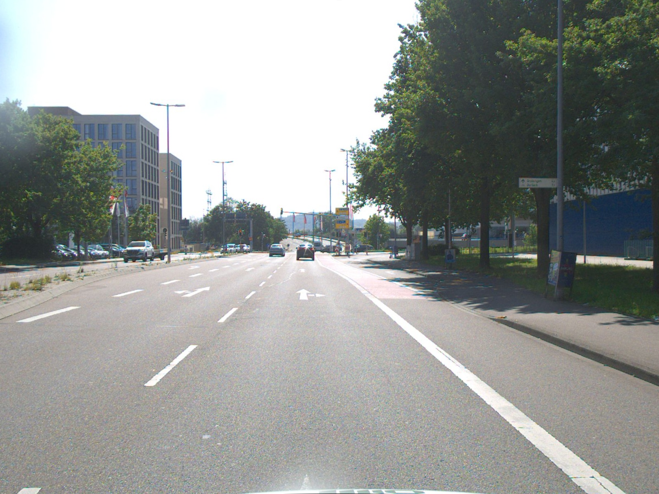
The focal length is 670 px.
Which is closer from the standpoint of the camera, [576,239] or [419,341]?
[419,341]

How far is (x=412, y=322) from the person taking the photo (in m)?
13.5

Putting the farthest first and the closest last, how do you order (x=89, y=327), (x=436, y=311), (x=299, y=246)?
(x=299, y=246) > (x=436, y=311) > (x=89, y=327)

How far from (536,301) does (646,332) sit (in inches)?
255

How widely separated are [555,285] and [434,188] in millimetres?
21381

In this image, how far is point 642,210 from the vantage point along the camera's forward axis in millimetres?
48422

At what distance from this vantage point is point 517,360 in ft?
29.5

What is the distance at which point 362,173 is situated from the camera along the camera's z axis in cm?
5936

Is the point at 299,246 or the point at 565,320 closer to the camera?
the point at 565,320

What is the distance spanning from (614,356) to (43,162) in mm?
46681

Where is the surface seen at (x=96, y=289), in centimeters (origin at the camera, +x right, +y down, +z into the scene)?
(-750, 131, 2156)

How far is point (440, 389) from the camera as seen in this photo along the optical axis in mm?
7166

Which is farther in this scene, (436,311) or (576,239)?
(576,239)

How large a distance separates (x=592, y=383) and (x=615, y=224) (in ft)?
162

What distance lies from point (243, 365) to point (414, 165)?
2967cm

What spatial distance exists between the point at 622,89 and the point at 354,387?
13.8 metres

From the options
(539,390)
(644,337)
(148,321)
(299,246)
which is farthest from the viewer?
(299,246)

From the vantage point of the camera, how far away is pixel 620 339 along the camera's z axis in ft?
33.0

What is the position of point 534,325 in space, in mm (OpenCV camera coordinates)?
(3719, 1360, 12013)

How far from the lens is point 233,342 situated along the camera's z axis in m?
10.5

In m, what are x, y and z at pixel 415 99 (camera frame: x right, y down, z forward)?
(3.51, -5.71, 27.00)

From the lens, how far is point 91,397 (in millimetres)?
6560

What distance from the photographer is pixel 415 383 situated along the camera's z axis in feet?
24.3
